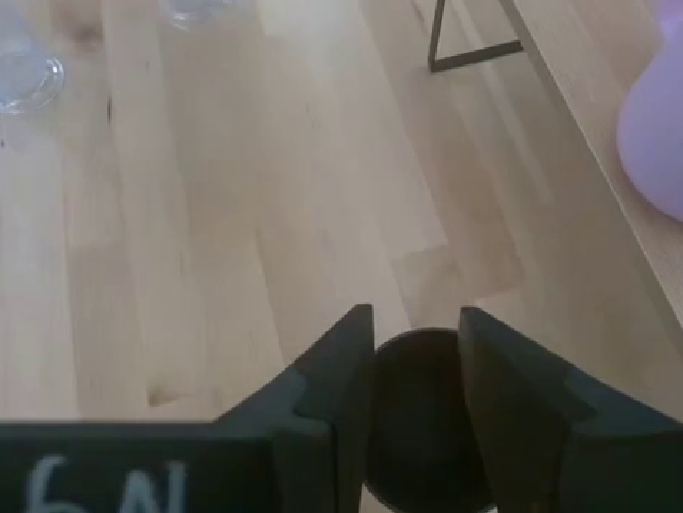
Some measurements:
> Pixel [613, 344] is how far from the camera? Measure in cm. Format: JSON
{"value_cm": 30.7}
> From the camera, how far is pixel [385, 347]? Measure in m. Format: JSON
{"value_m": 0.193}
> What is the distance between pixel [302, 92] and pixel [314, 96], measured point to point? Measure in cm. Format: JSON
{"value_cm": 1.1}
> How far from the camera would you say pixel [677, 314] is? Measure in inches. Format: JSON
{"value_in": 6.7}
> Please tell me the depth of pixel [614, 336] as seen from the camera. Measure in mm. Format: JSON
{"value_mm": 309}
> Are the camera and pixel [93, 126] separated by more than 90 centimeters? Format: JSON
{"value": false}
